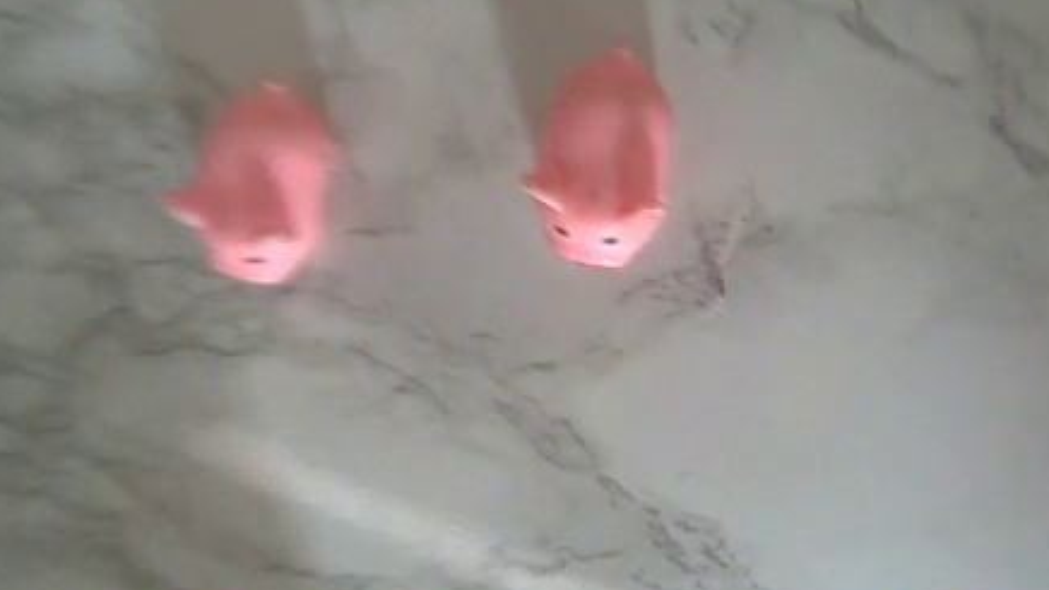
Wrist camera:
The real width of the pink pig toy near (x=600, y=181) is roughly 0.029 m.
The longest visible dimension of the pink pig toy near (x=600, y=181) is 0.046 m.
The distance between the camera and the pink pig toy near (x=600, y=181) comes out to 0.206 m.
